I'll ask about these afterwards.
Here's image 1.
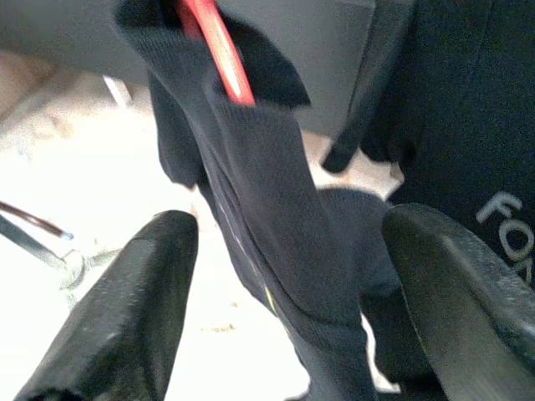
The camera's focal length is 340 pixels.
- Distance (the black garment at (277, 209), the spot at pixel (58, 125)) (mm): 1246
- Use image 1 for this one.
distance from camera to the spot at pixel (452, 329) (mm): 69
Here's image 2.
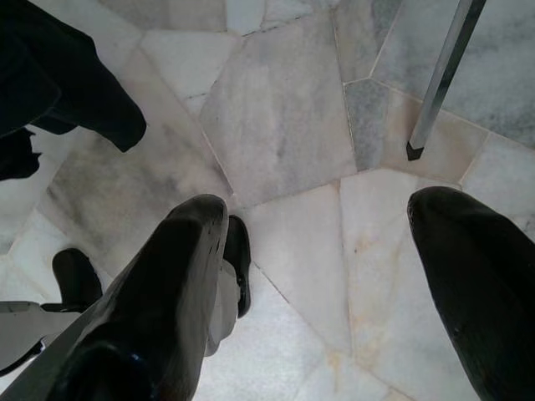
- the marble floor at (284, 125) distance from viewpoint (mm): 647
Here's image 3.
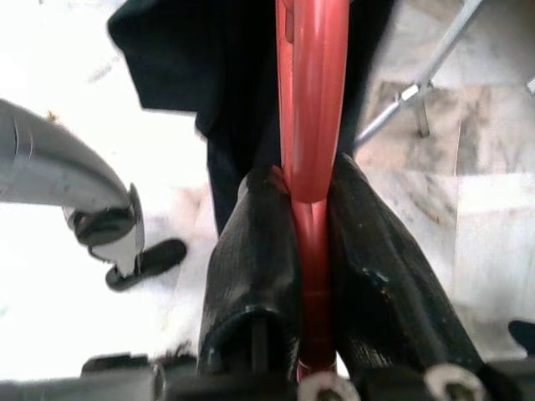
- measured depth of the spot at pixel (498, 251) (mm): 888
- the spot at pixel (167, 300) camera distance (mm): 770
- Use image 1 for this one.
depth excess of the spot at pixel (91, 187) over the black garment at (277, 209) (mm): 887
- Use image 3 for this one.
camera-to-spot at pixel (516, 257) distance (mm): 886
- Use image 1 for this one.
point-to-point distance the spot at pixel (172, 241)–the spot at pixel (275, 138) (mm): 34
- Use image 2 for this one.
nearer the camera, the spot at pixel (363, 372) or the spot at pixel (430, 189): spot at pixel (430, 189)
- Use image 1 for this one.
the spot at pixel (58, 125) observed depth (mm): 1097
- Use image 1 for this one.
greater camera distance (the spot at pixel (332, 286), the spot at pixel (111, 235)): spot at pixel (111, 235)
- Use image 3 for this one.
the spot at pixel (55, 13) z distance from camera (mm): 1078
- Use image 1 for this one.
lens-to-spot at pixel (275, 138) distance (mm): 81
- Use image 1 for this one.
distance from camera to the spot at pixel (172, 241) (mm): 79
